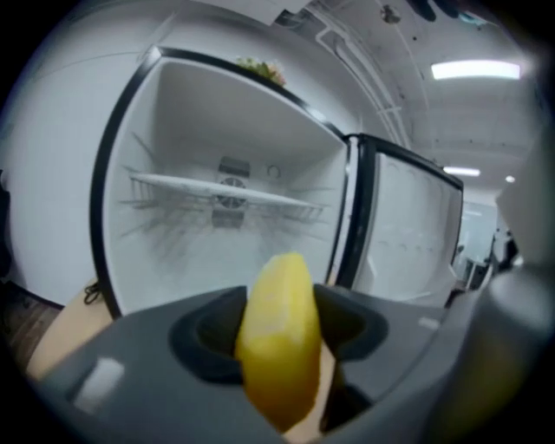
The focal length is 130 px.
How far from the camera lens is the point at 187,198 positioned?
0.274 metres

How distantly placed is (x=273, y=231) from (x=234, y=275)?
18.2 cm

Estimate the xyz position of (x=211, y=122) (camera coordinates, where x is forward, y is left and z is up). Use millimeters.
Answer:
(205, 135, 197)

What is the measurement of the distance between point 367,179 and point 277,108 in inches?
8.33

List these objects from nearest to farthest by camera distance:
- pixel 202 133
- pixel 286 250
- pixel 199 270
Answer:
pixel 202 133 < pixel 199 270 < pixel 286 250

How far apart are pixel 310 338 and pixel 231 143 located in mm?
385

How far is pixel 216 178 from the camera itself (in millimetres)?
301

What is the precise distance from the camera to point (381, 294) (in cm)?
24.4

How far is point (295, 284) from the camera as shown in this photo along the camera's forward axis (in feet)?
0.280

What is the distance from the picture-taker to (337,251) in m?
0.268

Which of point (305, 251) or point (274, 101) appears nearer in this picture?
point (274, 101)

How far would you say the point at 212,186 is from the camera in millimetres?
162

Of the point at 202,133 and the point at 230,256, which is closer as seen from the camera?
the point at 202,133

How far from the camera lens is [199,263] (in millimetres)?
306

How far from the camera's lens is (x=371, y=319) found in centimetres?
4.2

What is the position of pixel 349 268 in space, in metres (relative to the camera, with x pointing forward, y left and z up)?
(0.244, -0.147, -0.096)

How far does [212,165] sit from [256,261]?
0.997 ft

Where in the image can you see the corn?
[277,342]
